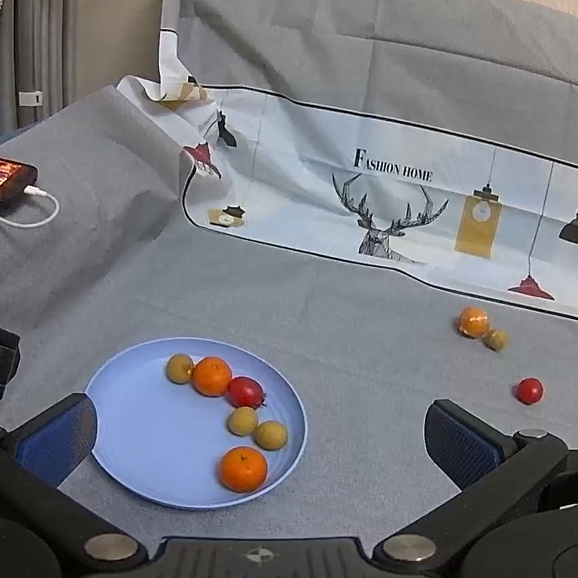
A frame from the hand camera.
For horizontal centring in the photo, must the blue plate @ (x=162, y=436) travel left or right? right
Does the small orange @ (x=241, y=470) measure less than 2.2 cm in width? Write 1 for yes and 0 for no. 0
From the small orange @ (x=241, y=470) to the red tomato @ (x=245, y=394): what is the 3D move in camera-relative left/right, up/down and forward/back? right: 0.1 cm, up: 4.4 cm and forward: 8.1 cm
